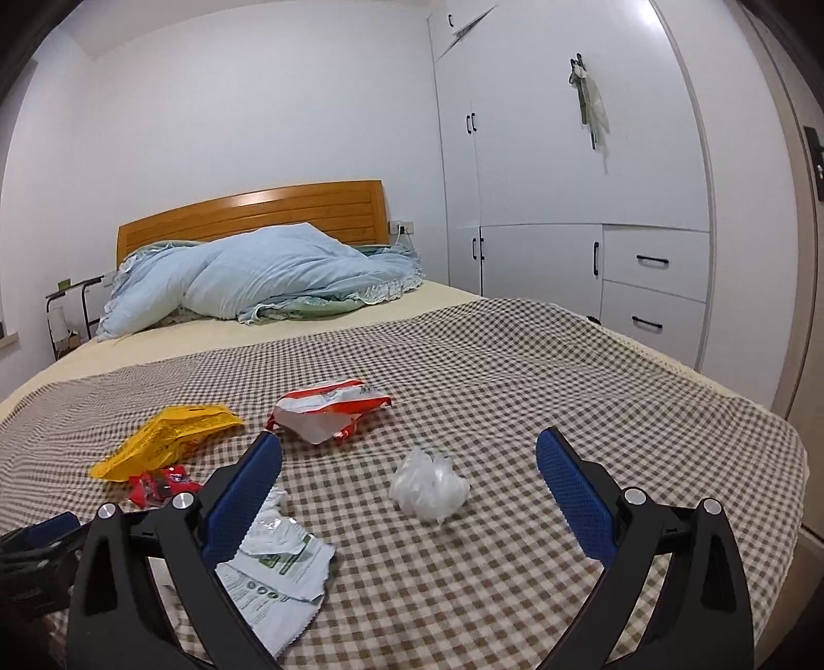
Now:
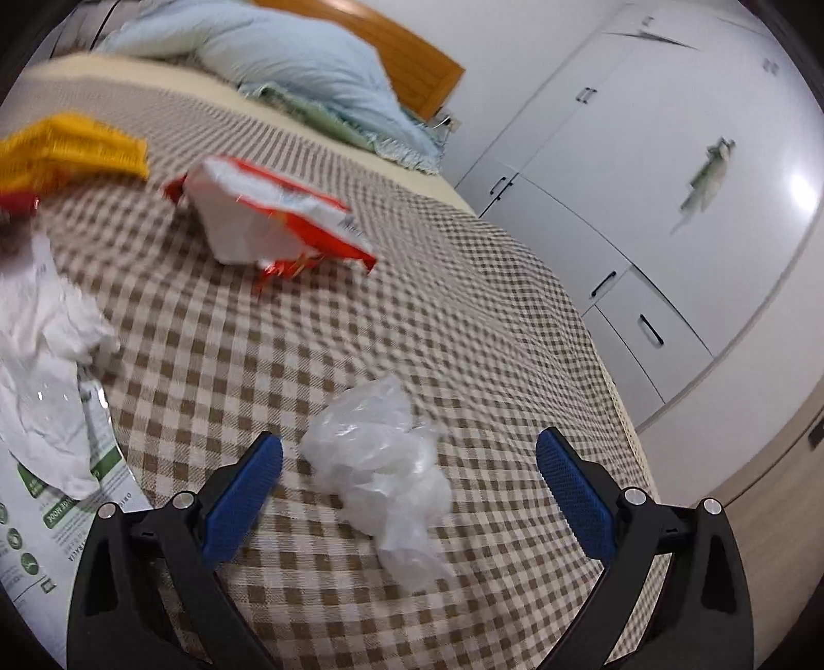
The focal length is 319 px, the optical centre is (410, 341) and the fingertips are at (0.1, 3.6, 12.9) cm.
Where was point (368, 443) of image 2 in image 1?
[415, 478]
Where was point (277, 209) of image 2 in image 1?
[326, 406]
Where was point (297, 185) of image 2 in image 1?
[328, 387]
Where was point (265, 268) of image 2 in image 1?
[338, 436]
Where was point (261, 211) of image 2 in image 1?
[319, 411]
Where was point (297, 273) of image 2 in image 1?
[356, 429]
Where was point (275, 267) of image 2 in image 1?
[343, 433]
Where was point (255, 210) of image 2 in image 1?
[316, 412]
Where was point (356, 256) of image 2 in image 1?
[381, 402]
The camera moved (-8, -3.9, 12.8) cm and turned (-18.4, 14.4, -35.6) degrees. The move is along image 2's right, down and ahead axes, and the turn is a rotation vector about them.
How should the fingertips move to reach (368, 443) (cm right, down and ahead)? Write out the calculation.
Same point in image 1: (415, 478)
Lens distortion: too large to triangulate
Estimated depth ≈ 11.0 cm
Right of the camera ≈ -1.5 cm
Down from the camera ≈ 3.7 cm
From the fingertips = (right, down, depth) − fingertips = (-1.5, 3.7, 11.0) − (0.1, 3.6, 12.9) = (-1.6, 0.1, -1.9) cm
Is that point where the fingertips would close? yes
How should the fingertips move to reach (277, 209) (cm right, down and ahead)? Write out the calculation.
Same point in image 1: (326, 406)
Lens distortion: too large to triangulate
Estimated depth ≈ 14.7 cm
Right of the camera ≈ -7.0 cm
Down from the camera ≈ -7.0 cm
From the fingertips = (right, down, depth) − fingertips = (-7.0, -7.0, 14.7) − (0.1, 3.6, 12.9) = (-7.1, -10.6, 1.8) cm
Is that point where the fingertips would close? no
